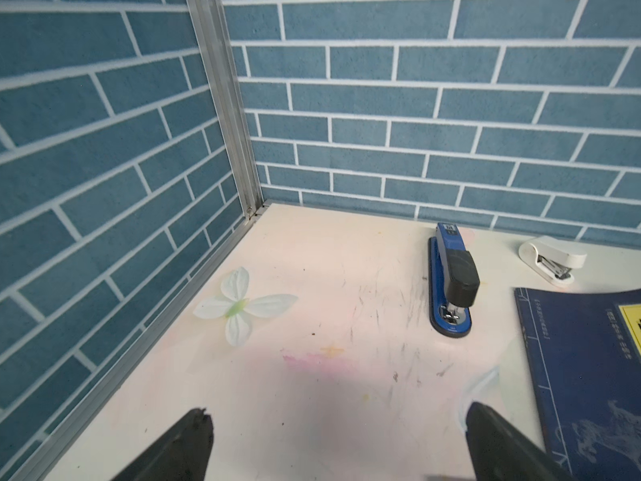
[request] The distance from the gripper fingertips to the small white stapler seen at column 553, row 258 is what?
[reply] 34.0 cm
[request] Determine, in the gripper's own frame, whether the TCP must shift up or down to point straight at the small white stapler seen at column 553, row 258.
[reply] down
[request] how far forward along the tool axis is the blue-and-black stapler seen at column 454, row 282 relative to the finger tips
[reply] 15.5 cm
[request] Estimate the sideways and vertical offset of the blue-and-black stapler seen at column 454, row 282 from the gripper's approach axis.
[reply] right 11.0 cm; down 4.8 cm
